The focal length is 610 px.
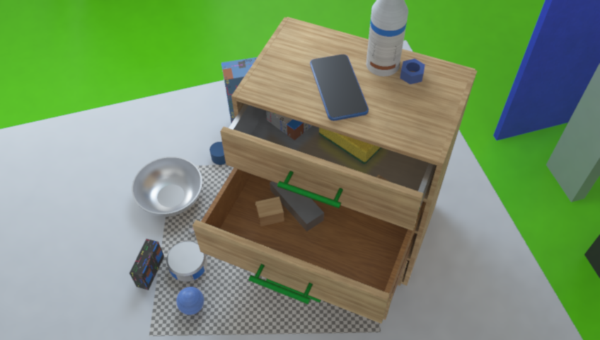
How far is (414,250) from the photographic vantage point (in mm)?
1182

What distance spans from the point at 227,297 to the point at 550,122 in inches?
77.28

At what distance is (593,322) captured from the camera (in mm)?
2207

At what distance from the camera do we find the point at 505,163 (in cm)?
263.2

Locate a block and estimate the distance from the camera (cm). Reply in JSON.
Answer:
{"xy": [299, 207], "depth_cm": 112.6}

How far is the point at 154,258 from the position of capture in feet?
4.257

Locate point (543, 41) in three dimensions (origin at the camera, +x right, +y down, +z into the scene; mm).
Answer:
(898, -474, 2246)

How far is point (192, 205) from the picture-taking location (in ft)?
4.556

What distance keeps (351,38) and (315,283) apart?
17.76 inches

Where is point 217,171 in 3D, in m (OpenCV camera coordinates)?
(-0.202, 0.004, 1.489)

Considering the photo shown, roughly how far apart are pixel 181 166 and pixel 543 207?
1.657m

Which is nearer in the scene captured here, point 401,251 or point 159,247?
point 401,251

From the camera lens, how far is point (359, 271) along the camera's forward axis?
1.077 m

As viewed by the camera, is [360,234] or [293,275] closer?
[293,275]

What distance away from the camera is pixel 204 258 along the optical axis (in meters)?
1.312

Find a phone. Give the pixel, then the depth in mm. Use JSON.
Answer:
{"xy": [339, 87], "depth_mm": 1039}

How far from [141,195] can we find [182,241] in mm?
155

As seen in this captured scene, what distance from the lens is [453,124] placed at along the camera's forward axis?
998 millimetres

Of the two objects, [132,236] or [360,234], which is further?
[132,236]

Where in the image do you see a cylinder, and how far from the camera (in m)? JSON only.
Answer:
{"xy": [217, 153], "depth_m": 1.479}

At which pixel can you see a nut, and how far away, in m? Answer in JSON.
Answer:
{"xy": [414, 67], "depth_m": 1.064}
